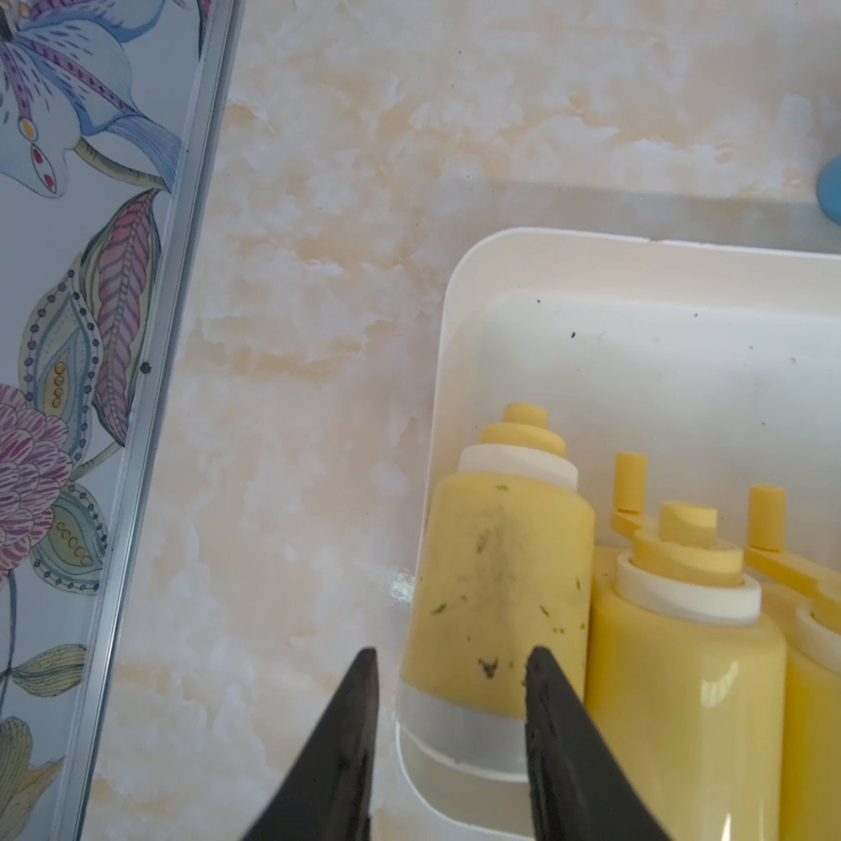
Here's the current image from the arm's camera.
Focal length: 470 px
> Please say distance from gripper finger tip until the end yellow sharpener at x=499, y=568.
It measures 1.0 in.
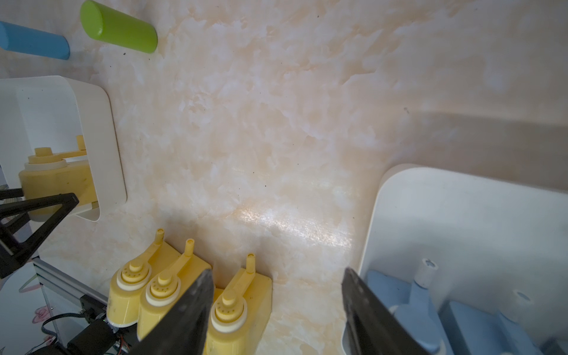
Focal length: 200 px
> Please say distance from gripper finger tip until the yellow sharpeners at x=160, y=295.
It measures 7.5 in.
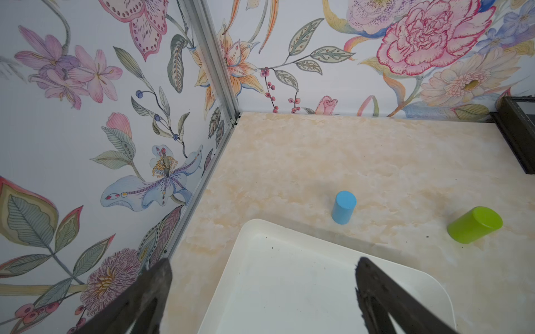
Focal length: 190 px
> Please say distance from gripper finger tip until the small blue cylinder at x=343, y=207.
It measures 8.7 in.
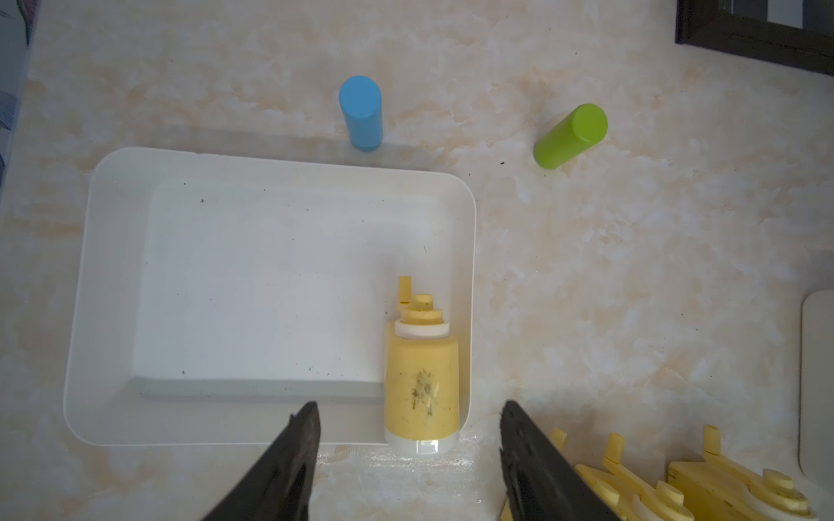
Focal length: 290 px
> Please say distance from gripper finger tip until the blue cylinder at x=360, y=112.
It measures 7.2 in.
